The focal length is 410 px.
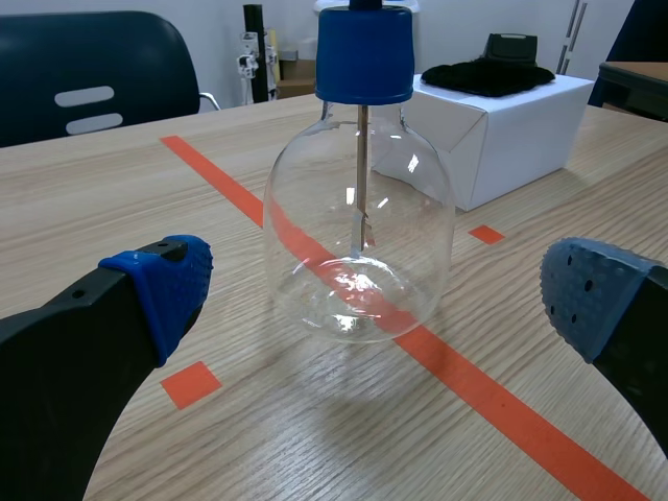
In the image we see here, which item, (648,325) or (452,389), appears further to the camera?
(452,389)

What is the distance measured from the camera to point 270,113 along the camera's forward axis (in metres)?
0.51

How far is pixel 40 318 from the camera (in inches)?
2.40

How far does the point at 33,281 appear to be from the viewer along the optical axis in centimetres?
23.5

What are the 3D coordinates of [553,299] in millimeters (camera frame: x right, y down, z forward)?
(54, 10, 102)

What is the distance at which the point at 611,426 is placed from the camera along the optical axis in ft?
0.54

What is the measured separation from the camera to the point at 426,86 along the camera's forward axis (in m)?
0.32

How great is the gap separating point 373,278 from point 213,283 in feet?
0.36

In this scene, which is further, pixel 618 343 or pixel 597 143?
pixel 597 143

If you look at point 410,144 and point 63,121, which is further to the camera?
point 63,121

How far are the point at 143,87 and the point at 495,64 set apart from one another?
739mm

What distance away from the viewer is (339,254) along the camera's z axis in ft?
0.54

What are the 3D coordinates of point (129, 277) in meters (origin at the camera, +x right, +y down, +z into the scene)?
(-0.041, 0.004, 0.081)

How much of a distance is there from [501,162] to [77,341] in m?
0.30

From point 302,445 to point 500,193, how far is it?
25.7 centimetres

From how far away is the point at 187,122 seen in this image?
1.553 ft

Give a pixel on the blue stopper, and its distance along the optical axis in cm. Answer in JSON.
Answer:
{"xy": [364, 52], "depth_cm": 14.6}

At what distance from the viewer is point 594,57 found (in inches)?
87.43
